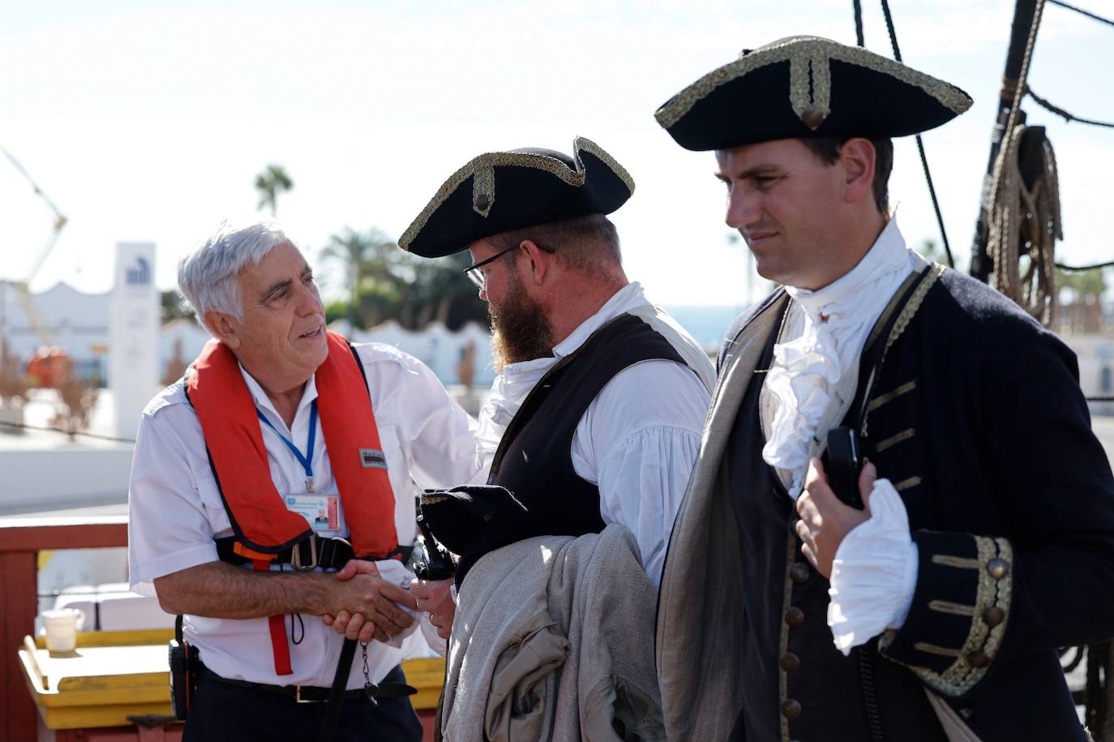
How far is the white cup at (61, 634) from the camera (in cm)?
363.1
